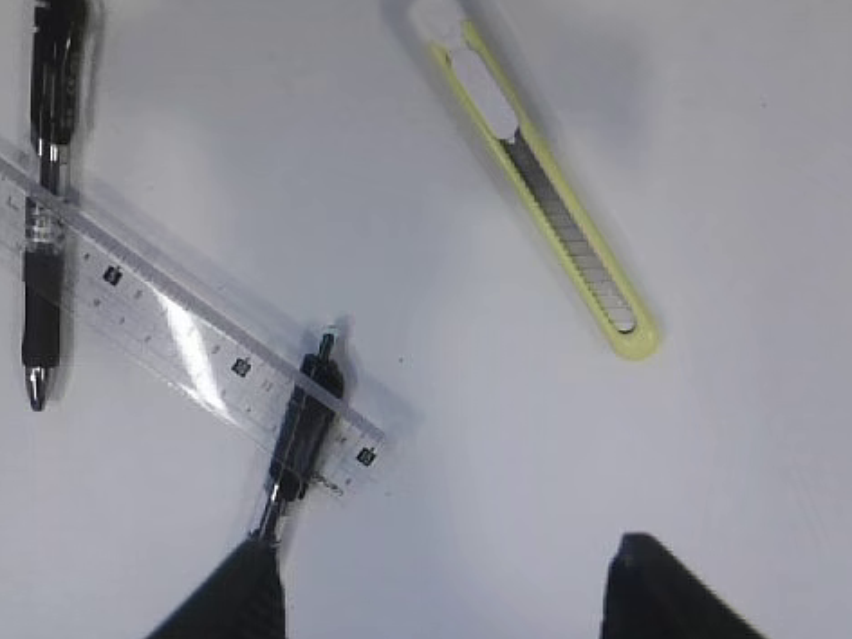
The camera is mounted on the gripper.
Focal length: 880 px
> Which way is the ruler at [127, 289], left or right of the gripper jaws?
Left
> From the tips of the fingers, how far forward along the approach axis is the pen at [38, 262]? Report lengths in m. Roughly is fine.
Approx. 0.18 m
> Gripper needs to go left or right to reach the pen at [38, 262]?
Left
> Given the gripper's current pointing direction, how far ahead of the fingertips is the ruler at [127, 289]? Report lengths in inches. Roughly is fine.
Approx. 7 in
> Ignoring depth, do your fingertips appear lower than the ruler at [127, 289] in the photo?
Yes
